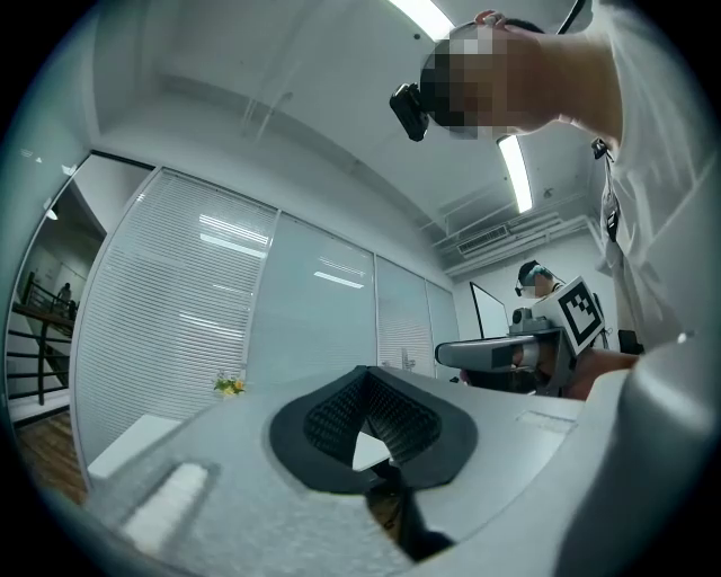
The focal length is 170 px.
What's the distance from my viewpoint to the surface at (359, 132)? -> ~5 ft
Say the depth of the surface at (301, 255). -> ~4 ft
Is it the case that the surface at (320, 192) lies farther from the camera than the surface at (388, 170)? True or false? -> False
